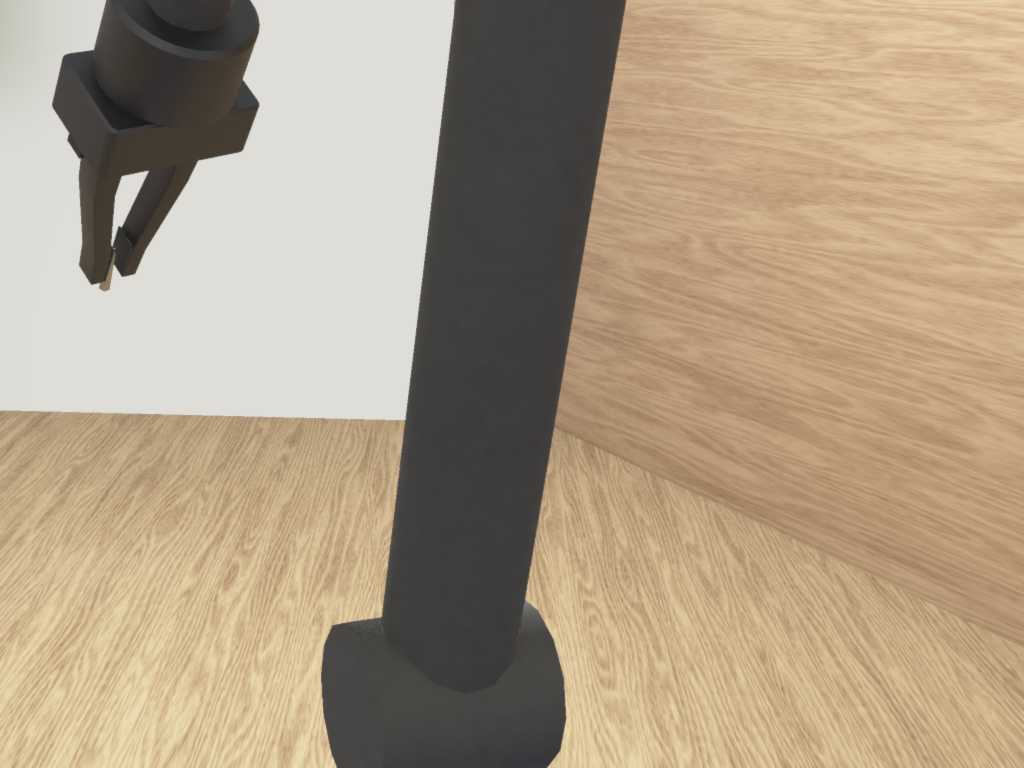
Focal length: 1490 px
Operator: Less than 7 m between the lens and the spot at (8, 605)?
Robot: Yep
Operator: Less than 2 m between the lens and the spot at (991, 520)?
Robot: Nope
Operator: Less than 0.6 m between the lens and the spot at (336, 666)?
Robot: Yep
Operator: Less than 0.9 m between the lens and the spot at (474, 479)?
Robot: Yep
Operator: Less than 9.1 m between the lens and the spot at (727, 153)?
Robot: Yep
